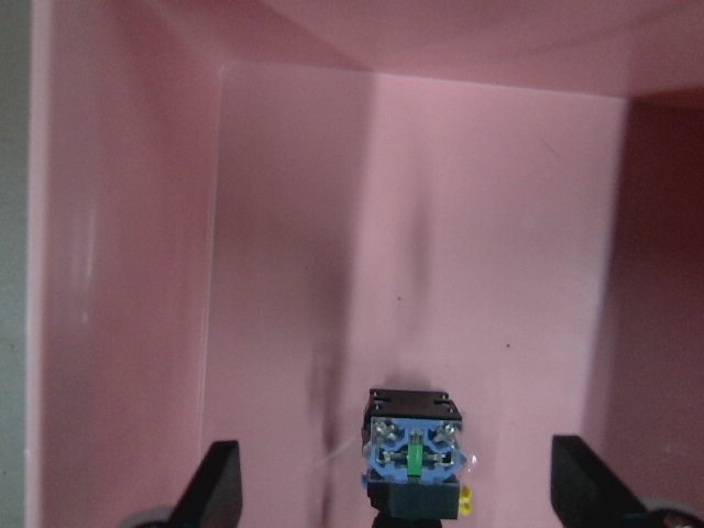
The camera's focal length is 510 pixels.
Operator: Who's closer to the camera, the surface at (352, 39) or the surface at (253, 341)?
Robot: the surface at (352, 39)
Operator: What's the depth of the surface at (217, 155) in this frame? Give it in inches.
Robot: around 7.5 in
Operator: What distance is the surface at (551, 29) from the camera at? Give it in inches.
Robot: around 5.5 in
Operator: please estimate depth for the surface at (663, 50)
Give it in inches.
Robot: around 5.8 in
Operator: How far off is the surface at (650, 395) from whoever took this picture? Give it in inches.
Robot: around 8.1 in
